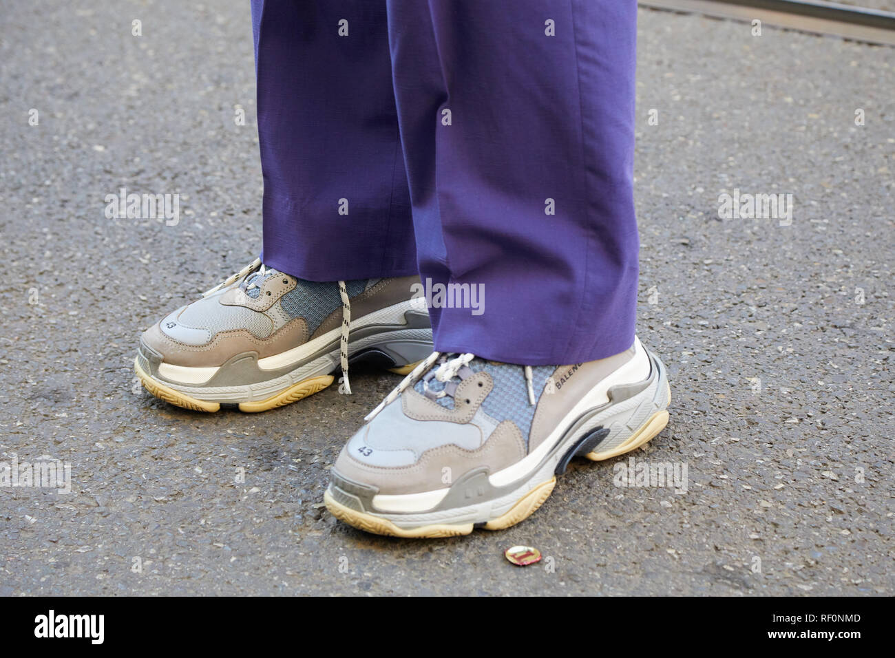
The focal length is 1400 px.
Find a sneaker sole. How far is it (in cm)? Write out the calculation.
Pixel: (530, 491)
Edges: (352, 526), (667, 420)
Size in pixels = √((667 − 352)² + (526 − 420)²) = 332 px
Real size ≈ 25.1 cm
Distance = focal length × real size / size in pixels = 1400 × 25.1 / 332 = 105.8 cm
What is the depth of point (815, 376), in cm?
126.1
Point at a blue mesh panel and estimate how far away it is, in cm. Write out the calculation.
Pixel: (317, 300)
Edges: (283, 310), (366, 283)
Size in pixels = √((366 − 283)² + (310 − 283)²) = 87 px
Real size ≈ 7.5 cm
Distance = focal length × real size / size in pixels = 1400 × 7.5 / 87 = 120.7 cm
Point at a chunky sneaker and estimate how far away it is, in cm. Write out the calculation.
Pixel: (491, 440)
Edges: (324, 497), (665, 381)
Size in pixels = √((665 − 324)² + (497 − 381)²) = 360 px
Real size ≈ 27.3 cm
Distance = focal length × real size / size in pixels = 1400 × 27.3 / 360 = 106.2 cm
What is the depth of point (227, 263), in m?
1.504
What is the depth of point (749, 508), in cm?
108.2
